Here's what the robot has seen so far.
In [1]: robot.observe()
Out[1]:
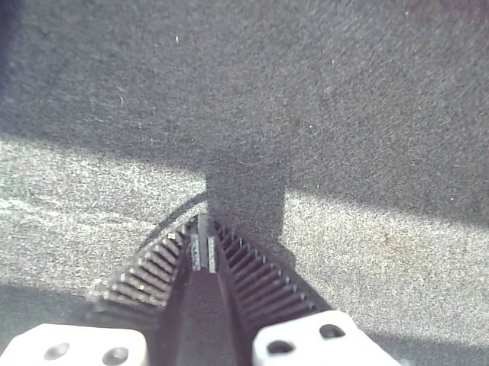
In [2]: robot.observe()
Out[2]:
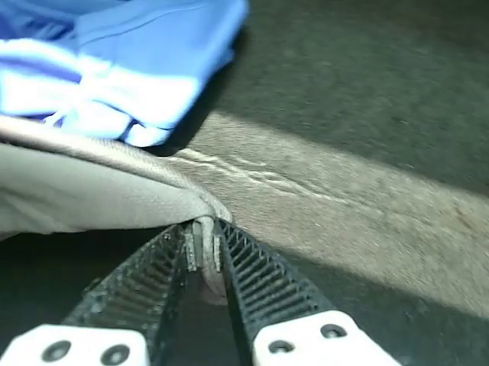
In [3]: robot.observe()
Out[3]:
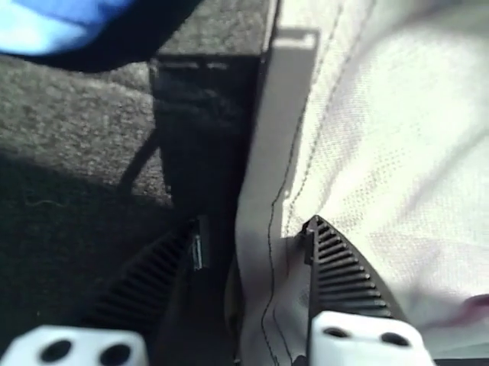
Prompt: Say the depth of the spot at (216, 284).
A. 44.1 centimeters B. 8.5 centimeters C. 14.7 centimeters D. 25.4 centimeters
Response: C

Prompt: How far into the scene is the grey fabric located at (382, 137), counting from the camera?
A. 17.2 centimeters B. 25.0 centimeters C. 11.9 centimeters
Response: C

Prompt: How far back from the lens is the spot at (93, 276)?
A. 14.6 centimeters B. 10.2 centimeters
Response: A

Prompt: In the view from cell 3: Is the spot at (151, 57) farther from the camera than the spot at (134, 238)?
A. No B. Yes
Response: A

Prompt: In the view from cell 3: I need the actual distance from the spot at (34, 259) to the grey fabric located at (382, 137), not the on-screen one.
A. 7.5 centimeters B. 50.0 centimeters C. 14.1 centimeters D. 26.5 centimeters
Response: C

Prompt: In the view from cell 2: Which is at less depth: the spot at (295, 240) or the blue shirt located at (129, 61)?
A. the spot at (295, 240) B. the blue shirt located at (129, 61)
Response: B

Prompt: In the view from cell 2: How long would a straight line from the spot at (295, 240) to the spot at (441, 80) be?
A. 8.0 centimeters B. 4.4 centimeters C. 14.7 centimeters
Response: C

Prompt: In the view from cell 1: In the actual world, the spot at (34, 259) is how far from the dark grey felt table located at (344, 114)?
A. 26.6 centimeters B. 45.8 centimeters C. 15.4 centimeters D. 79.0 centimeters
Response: C

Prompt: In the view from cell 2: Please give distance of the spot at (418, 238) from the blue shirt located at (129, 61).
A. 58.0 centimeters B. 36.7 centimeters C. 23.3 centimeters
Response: C

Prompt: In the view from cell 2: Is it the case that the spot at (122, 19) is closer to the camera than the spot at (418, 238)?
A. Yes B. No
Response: A

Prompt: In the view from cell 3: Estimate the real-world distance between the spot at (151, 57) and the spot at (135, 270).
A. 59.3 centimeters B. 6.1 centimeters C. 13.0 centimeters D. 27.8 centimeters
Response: B

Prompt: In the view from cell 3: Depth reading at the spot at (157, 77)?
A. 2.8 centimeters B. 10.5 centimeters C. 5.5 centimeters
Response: B

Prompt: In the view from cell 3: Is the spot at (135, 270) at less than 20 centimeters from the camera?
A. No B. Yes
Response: B

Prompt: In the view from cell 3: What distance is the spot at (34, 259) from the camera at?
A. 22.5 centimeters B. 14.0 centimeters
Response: B

